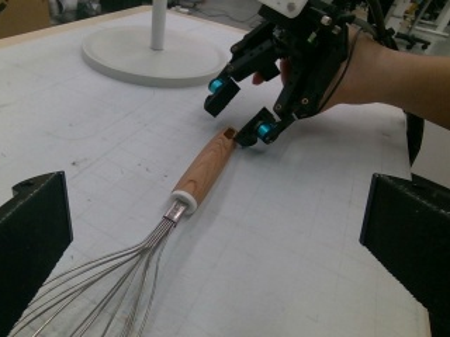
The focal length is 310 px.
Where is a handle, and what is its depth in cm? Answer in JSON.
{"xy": [194, 184], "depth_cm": 21.7}
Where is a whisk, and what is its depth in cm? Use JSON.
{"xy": [93, 301], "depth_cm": 16.4}
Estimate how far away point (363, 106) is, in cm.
42.3
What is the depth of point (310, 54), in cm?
25.6
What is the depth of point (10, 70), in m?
0.357
